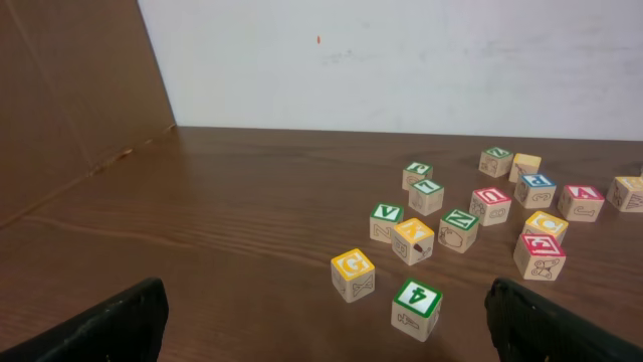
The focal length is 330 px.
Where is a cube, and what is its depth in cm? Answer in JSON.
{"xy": [352, 265], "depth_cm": 29.0}
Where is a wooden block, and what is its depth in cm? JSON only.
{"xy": [418, 298], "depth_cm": 25.6}
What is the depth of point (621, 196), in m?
0.369
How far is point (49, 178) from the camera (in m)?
0.494
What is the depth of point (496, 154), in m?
0.448
